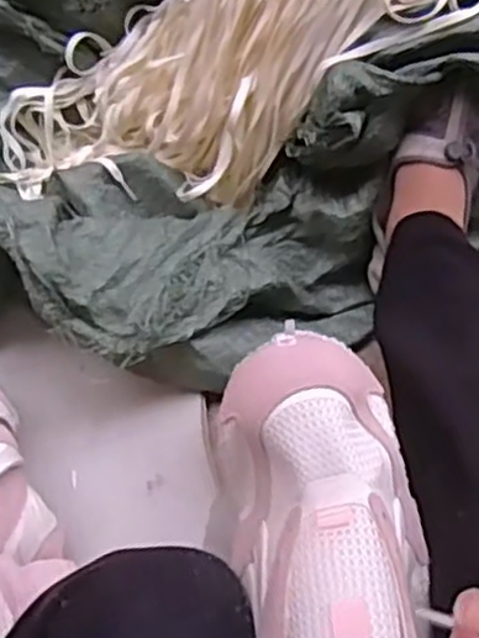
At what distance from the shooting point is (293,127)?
72.3 cm

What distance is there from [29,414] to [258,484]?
0.379 meters

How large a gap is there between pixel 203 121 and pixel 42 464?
333 millimetres

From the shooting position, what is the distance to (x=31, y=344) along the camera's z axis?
0.786m

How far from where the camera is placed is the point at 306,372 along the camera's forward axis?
1.404ft

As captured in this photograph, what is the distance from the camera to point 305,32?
0.684 m

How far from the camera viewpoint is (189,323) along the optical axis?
2.352ft

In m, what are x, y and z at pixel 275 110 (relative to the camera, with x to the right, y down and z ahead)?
(0.032, -0.181, 0.721)

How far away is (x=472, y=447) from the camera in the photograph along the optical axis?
0.461m

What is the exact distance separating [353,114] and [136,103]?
0.215m

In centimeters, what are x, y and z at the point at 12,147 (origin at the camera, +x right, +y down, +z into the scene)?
(-21.1, -16.1, 79.3)

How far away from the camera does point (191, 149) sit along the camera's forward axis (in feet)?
2.557

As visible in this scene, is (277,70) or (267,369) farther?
(277,70)

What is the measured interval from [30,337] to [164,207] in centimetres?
17.1

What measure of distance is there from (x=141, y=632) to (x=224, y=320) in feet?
1.194

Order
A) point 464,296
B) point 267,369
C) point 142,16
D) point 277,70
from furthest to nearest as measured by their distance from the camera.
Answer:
1. point 142,16
2. point 277,70
3. point 464,296
4. point 267,369

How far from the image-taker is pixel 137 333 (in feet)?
2.304

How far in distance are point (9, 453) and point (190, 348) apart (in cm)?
16.8

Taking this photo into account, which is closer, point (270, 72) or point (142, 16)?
point (270, 72)

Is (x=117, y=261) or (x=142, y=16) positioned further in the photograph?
(x=142, y=16)

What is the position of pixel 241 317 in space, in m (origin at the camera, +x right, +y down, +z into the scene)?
(0.002, -0.002, 0.774)

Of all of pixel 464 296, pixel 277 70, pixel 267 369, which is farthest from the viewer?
pixel 277 70

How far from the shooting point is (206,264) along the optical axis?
2.418ft
